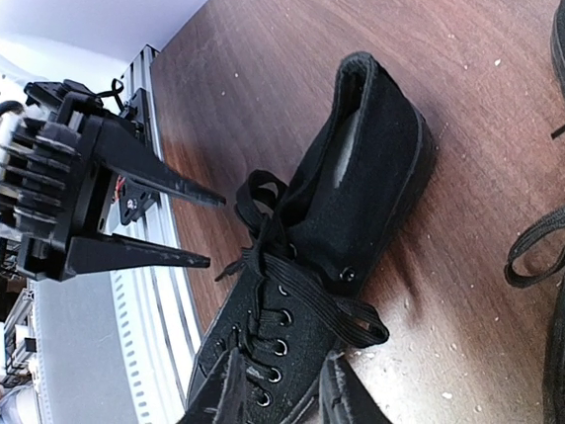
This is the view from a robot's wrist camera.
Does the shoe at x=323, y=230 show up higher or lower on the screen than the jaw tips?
Higher.
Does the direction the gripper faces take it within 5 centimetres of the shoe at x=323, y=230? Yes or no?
Yes.
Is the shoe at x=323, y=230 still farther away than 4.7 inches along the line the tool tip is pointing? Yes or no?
No.
